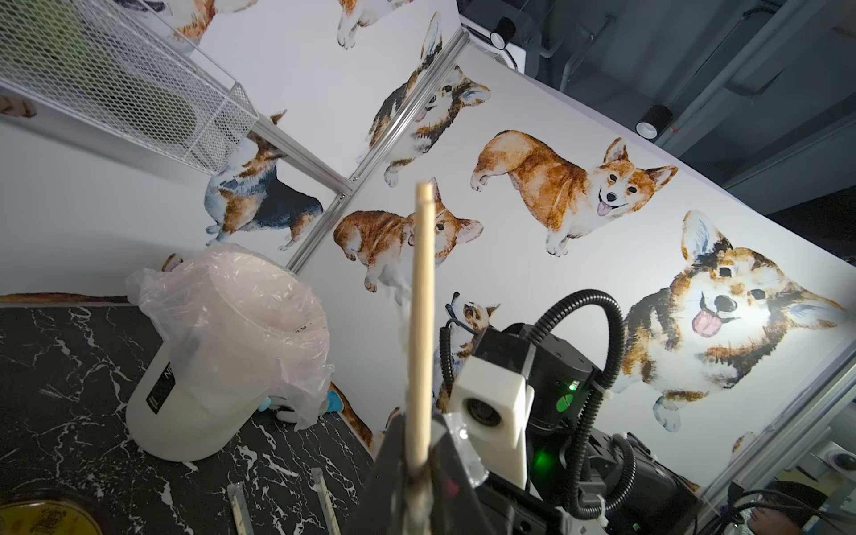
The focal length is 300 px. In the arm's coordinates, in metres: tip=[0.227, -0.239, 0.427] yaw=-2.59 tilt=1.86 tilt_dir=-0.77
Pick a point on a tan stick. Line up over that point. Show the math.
Tan stick: pixel (414, 426)
Spot straight below the gripper: below the image
Gap right in the image ~ -0.005 m
Gap up in the image ~ -0.009 m, ignoring height (the point only appears above the landing spot because of the viewpoint)
Image right, in the arm's axes = (cos(yaw), sin(yaw)) = (cos(-2.59), sin(-2.59)) = (-0.852, -0.524)
Image up, in the arm's axes = (-sin(yaw), cos(yaw)) = (0.524, -0.852)
Move = gap right * image right + gap up * image up = -0.005 * (-0.852, -0.524) + (-0.009) * (0.524, -0.852) = (0.000, 0.010) m
Target = tip + move = (0.227, -0.239) + (0.000, 0.010) = (0.227, -0.229) m
Distance to move = sqrt(0.000**2 + 0.010**2) = 0.010 m
Already lined up (within 0.02 m)? 0.010 < 0.02, so yes
